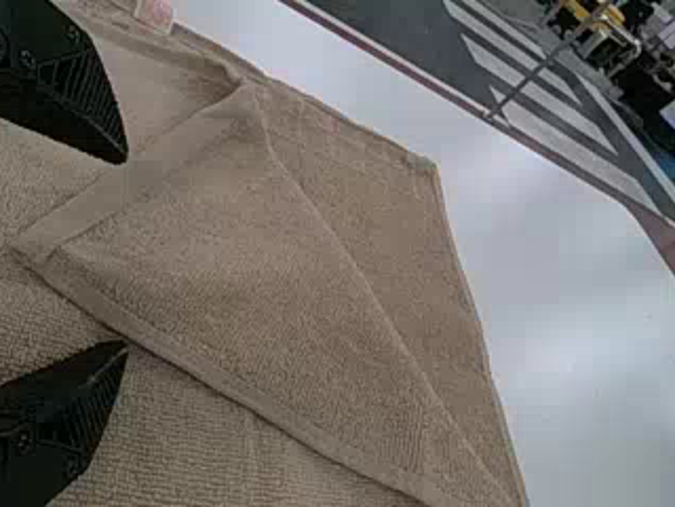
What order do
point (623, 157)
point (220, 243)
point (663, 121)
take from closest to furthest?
point (220, 243)
point (623, 157)
point (663, 121)

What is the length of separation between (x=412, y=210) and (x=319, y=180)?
3.50 inches

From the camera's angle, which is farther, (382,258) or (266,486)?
(382,258)

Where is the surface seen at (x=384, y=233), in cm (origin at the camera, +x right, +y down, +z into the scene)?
(3.4, -1.5, 34.4)

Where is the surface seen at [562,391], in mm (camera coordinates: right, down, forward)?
(171, 106, 364)

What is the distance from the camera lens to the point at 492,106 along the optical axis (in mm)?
3719

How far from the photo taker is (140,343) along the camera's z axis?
18.8 centimetres

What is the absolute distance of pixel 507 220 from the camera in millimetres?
483

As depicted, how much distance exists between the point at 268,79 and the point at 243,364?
243 millimetres

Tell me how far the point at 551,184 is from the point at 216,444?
573 mm

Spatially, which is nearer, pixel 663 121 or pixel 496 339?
pixel 496 339

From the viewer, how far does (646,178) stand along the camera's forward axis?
5210 millimetres

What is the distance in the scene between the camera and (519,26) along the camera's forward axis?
21.981 ft

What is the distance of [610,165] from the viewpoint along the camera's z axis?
184.78 inches

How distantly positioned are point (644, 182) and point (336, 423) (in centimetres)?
584.2

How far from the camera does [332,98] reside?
16.42 inches

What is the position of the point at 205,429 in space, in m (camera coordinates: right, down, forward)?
(-0.056, 0.075, 0.190)

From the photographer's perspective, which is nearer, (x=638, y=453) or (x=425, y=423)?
(x=425, y=423)

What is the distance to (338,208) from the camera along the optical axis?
329 mm

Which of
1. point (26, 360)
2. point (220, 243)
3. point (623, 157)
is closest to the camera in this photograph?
point (26, 360)

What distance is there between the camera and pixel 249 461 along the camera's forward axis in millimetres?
194

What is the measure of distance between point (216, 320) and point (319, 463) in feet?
0.271

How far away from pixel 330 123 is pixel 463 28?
16.613ft
